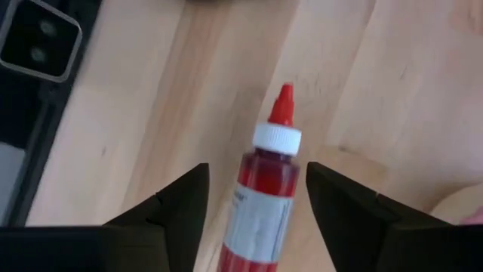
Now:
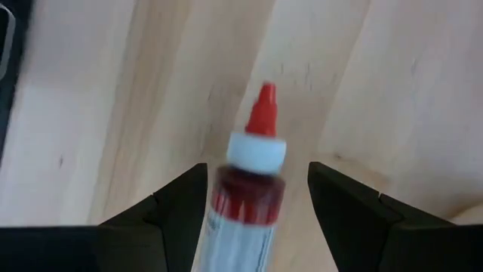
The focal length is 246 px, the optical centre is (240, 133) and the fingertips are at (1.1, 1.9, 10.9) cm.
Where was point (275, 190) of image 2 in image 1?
[293, 169]
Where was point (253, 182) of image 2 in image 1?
[275, 161]
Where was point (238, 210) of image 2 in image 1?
[262, 184]
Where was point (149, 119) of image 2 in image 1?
[184, 116]
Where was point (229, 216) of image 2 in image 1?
[255, 189]
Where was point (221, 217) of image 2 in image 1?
[249, 190]
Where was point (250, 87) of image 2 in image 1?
[269, 90]
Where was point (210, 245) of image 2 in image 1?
[237, 214]
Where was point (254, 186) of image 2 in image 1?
[276, 164]
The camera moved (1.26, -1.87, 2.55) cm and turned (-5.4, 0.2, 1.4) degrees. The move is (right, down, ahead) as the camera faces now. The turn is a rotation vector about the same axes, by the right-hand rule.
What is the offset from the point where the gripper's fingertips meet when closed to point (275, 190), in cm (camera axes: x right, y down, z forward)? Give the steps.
In image 1: (293, 169)
Lens distortion: small
Corrected for the turn = (293, 169) rotated by (5.4, -0.2, -1.4) degrees = (292, 144)
Disparity in y = 144 - 190 = -46 px
Pixels from centre = 144 - 133 = 11 px
Depth = (focal length * move down - pixels from centre * move ahead) / disparity = (246 * (-1.87) - 11 * 2.55) / (-46) = (-460.02 - 28.05) / (-46) = -488.07 / (-46) = 10.6 cm
Right of the camera = (x - centre x) * depth / focal length = (275 - 240) * 10.6 / 246 = 1.5 cm
Down from the camera = (y - centre y) * depth / focal length = (190 - 133) * 10.6 / 246 = 2.5 cm
From the fingertips = (right, down, depth) - fingertips = (1.5, 2.5, 10.6) - (1.1, 1.9, 10.9) = (0.4, 0.6, -0.3) cm
Is that point where the fingertips would close? yes
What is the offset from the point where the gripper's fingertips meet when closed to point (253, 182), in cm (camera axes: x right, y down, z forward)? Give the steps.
In image 1: (275, 161)
Lens distortion: small
Corrected for the turn = (275, 161) rotated by (5.4, -0.2, -1.4) degrees = (274, 137)
Disparity in y = 137 - 182 = -45 px
Pixels from centre = 137 - 133 = 4 px
Depth = (focal length * move down - pixels from centre * move ahead) / disparity = (246 * (-1.87) - 4 * 2.55) / (-45) = (-460.02 - 10.2) / (-45) = -470.22 / (-45) = 10.4 cm
Right of the camera = (x - centre x) * depth / focal length = (253 - 240) * 10.4 / 246 = 0.5 cm
Down from the camera = (y - centre y) * depth / focal length = (182 - 133) * 10.4 / 246 = 2.1 cm
From the fingertips = (right, down, depth) - fingertips = (0.5, 2.1, 10.4) - (1.1, 1.9, 10.9) = (-0.6, 0.2, -0.5) cm
Is that point where the fingertips would close? yes
